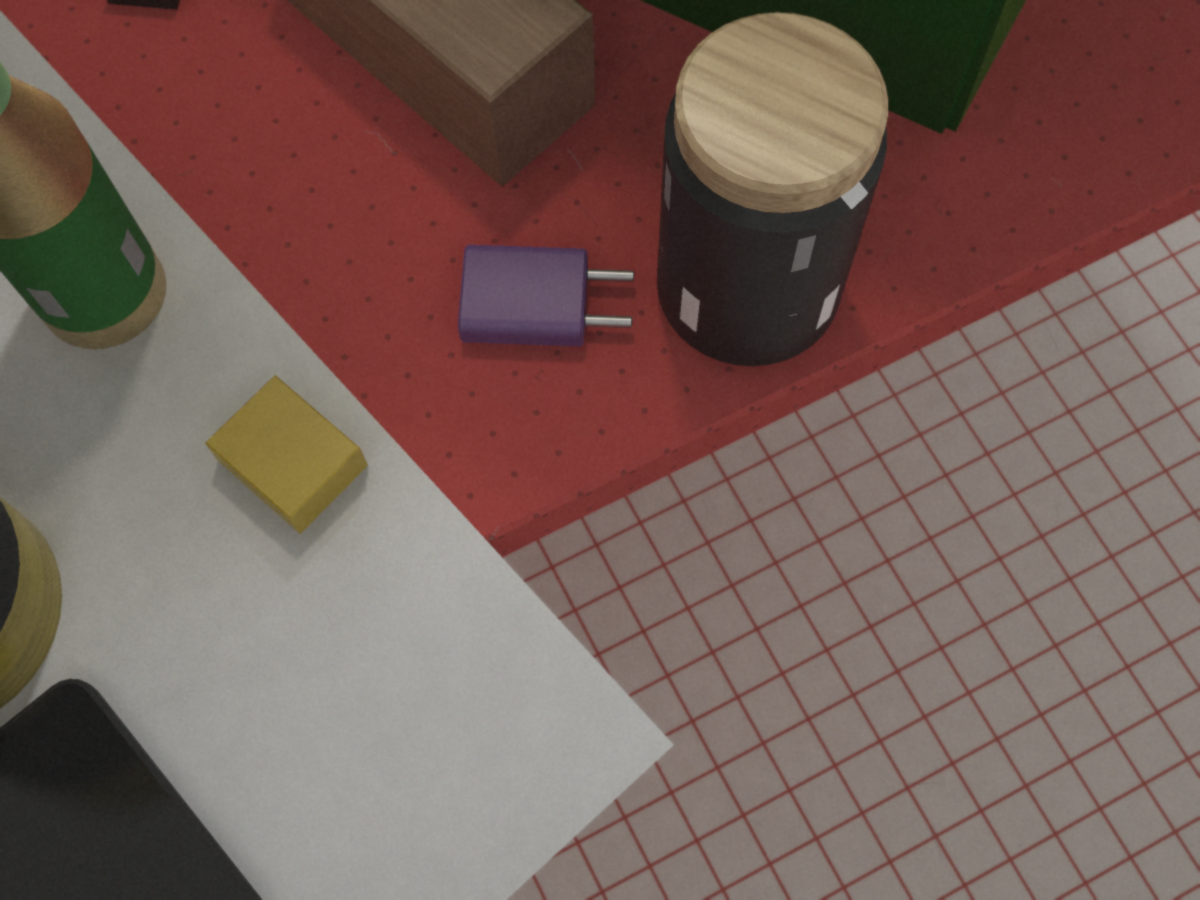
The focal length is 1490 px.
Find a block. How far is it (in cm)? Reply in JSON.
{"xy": [287, 454], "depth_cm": 52.1}
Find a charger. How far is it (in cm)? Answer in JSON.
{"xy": [530, 295], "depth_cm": 54.7}
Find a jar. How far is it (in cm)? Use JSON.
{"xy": [767, 185], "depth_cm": 43.5}
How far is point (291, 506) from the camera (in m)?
0.514
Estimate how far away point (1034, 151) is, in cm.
58.3
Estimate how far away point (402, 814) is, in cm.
49.6
